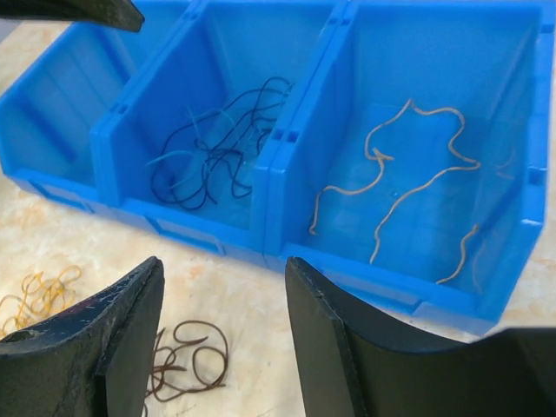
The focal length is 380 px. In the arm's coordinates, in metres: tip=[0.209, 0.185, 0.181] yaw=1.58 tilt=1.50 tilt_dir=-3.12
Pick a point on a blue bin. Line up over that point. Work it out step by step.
Blue bin: pixel (446, 54)
Spot straight below the gripper: (281, 368)
Error right in the image ≈ 0.174 m
Error up in the image ≈ 0.232 m
Image right, in the arm's axes = (cos(yaw), sin(yaw)) = (cos(1.58), sin(1.58)) = (-0.009, 1.000)
Image up, in the arm's axes = (-sin(yaw), cos(yaw)) = (-1.000, -0.009)
Move = error right * image right + error up * image up = 0.174 * (-0.009, 1.000) + 0.232 * (-1.000, -0.009) = (-0.234, 0.172) m
Target = tip + move = (0.209, 0.185) + (-0.234, 0.172) = (-0.025, 0.357) m
Distance to move = sqrt((-0.234)^2 + 0.172^2) = 0.290 m
Already lined up (within 0.02 m)? 0.290 >= 0.02, so no
